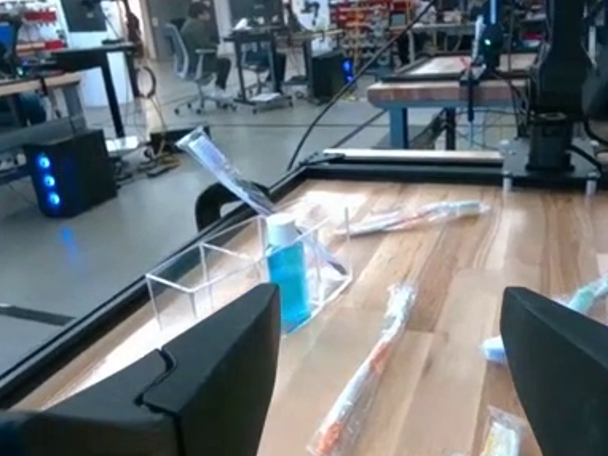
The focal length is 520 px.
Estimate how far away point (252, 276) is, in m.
0.54
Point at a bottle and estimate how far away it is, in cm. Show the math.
Pixel: (286, 249)
Endpoints: (280, 213), (294, 329)
Size in the image = sqrt((294 - 280)^2 + (329 - 213)^2) = 117 px
Real size: about 9.9 cm
Depth = focal length * real size / size in the image = 520 * 9.9 / 117 = 44.0 cm
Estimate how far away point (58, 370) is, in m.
0.39
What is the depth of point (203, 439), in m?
0.06
